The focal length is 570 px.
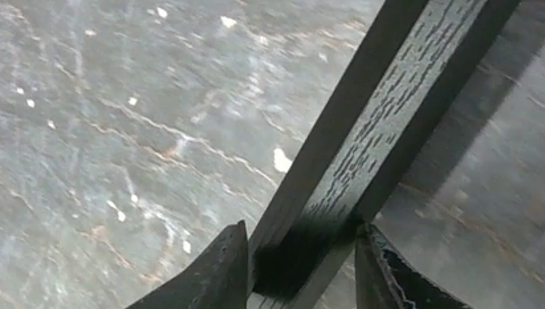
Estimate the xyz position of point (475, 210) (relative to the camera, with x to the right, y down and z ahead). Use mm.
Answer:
(52, 14, 143)

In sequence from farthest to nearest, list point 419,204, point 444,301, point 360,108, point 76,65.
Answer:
point 76,65
point 419,204
point 360,108
point 444,301

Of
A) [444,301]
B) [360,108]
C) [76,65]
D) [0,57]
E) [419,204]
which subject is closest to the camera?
[444,301]

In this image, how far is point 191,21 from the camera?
183 millimetres

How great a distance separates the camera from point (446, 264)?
14.9 centimetres

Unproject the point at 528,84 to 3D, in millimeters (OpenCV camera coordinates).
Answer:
(60, -17, 132)

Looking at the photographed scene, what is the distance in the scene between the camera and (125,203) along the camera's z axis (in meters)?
0.21

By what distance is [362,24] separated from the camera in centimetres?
15.2

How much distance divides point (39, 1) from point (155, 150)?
75 millimetres

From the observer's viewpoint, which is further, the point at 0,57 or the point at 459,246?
the point at 0,57

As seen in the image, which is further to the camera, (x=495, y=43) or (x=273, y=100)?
(x=273, y=100)

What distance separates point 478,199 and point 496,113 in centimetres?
2.2

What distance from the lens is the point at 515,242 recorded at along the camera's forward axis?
138mm

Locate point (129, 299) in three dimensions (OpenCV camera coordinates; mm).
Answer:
(-54, 55, 218)

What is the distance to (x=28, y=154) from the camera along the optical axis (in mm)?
237

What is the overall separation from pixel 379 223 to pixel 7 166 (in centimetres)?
16.7

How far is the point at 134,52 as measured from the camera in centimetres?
19.8

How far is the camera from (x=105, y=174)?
214 mm

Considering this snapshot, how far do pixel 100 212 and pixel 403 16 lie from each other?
0.14m

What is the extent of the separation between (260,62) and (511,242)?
0.09 metres

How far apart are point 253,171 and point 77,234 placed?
0.296 feet

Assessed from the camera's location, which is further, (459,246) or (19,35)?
(19,35)

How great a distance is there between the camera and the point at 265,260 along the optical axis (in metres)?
0.15
